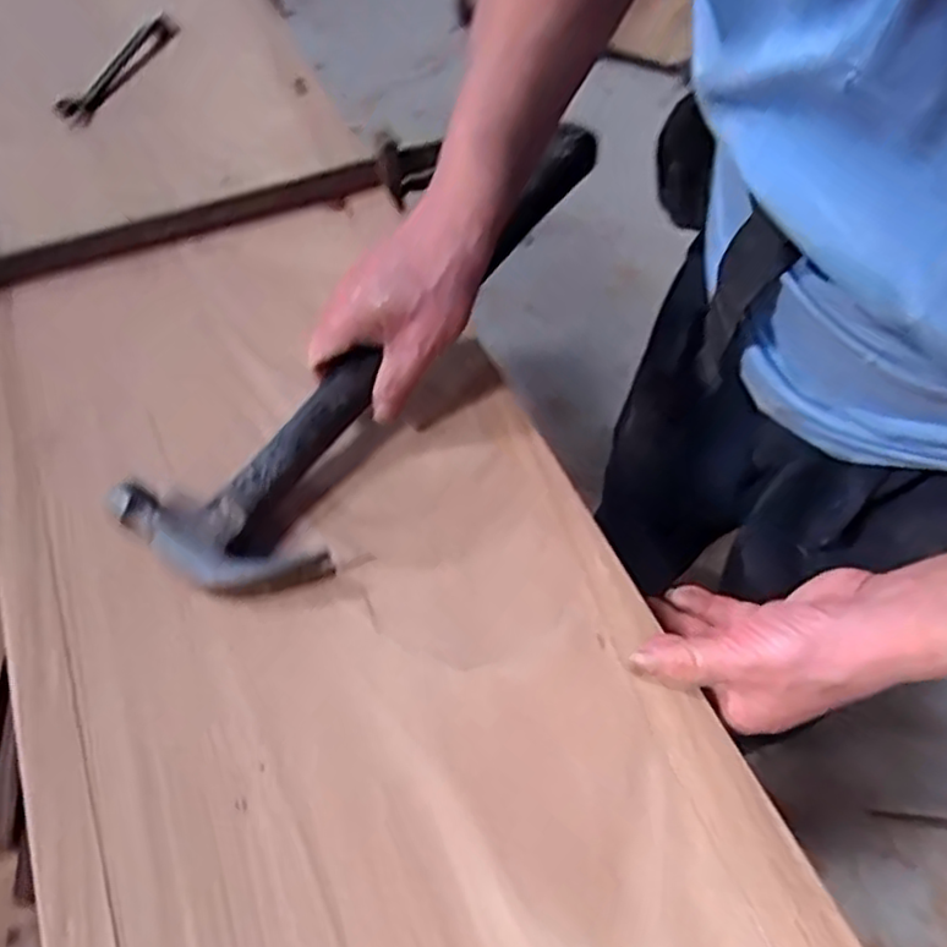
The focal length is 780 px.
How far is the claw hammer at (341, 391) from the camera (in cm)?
49.5
